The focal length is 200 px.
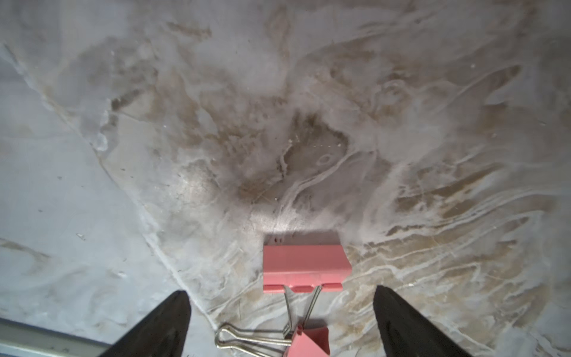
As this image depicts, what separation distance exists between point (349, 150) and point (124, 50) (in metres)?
0.115

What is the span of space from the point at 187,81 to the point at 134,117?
3.1 cm

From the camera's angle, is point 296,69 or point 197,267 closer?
point 296,69

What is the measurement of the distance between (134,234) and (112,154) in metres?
0.045

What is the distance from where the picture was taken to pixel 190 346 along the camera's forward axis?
15.0 cm

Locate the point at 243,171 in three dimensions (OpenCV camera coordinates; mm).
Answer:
(-21, -7, 110)

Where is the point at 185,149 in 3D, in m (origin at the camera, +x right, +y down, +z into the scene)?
(-0.050, -0.017, 0.104)

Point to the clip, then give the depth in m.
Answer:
[304, 267], 0.117 m

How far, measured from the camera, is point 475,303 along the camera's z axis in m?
0.157

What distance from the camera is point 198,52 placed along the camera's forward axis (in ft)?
0.296

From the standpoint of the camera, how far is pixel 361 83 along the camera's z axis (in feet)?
0.325

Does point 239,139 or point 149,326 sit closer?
point 149,326

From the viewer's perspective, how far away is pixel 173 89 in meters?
0.094

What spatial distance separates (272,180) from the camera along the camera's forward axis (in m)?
0.112

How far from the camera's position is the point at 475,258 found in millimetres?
142

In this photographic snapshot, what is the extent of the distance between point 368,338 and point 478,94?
0.174 metres

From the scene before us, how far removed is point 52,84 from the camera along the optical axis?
9.0cm

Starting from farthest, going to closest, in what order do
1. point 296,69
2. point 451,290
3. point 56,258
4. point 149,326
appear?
point 451,290 → point 56,258 → point 296,69 → point 149,326
